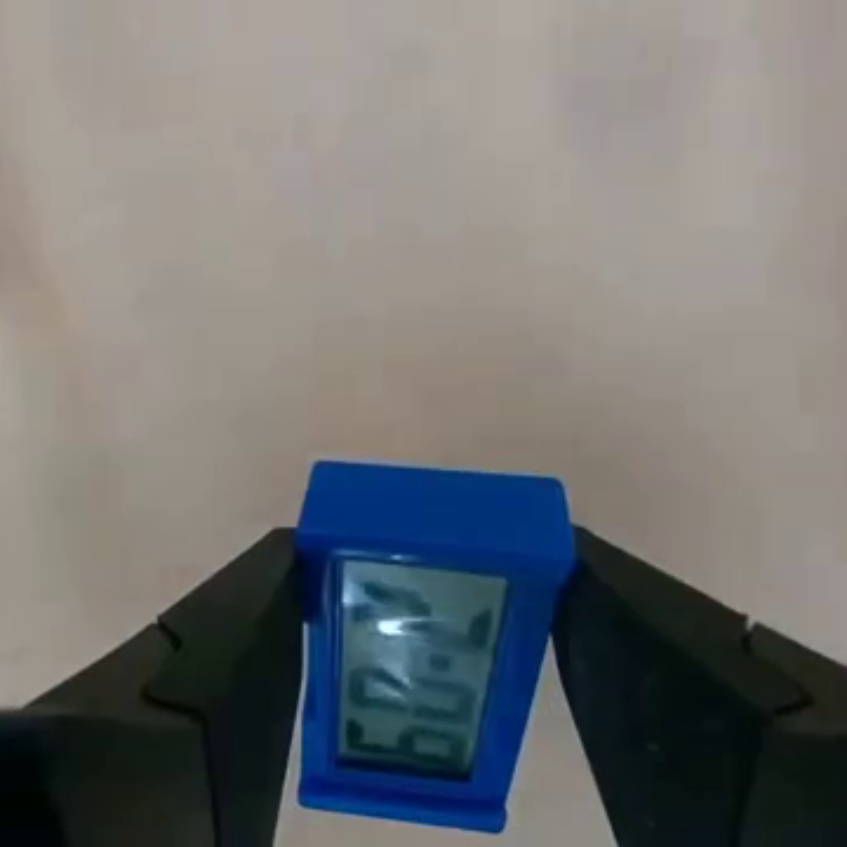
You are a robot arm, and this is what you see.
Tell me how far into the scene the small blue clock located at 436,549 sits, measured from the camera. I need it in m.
Depth: 0.093 m.
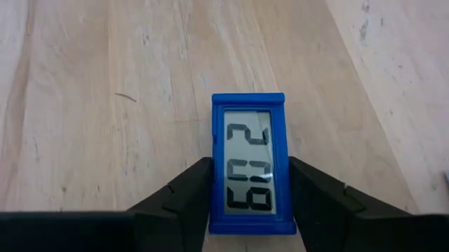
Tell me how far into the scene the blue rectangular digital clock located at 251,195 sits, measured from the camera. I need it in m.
Depth: 0.094 m.
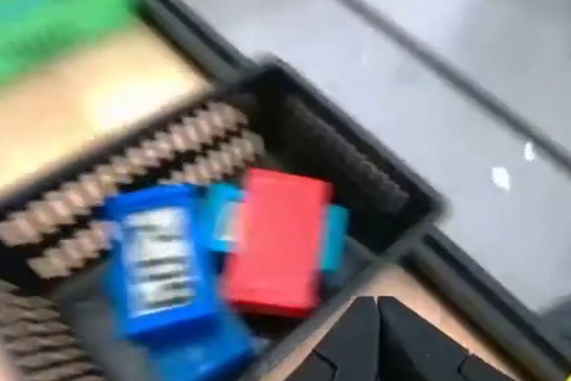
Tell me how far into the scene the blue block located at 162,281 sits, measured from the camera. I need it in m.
Depth: 0.175 m.
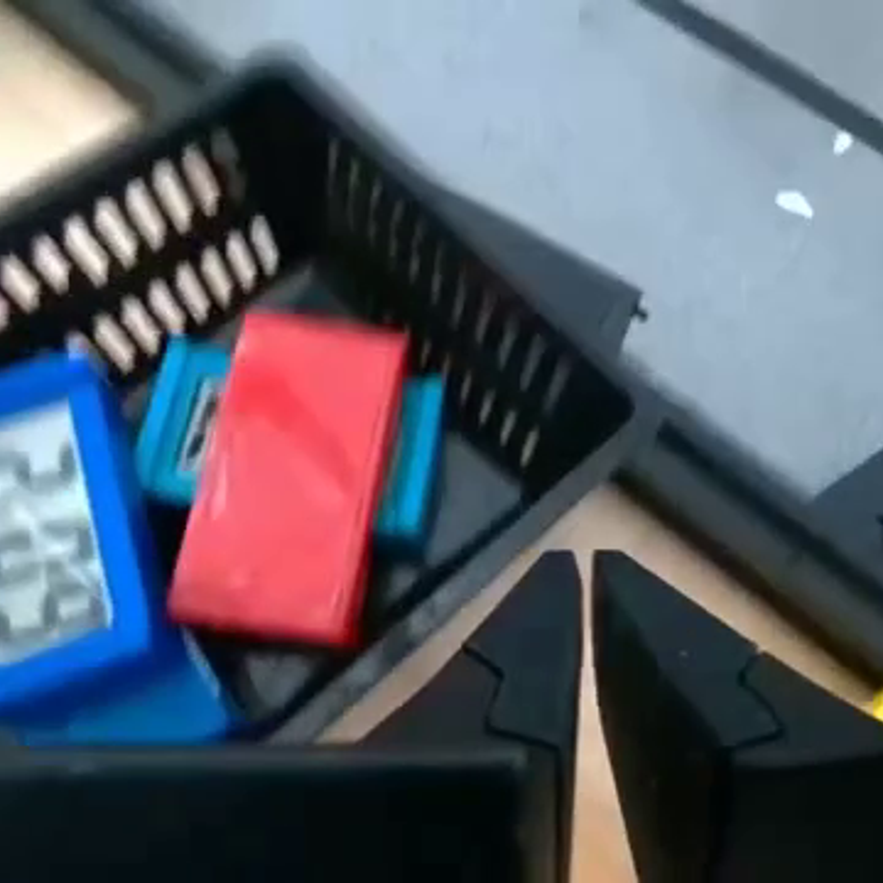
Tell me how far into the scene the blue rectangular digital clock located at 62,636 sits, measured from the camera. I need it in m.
Depth: 0.142 m.
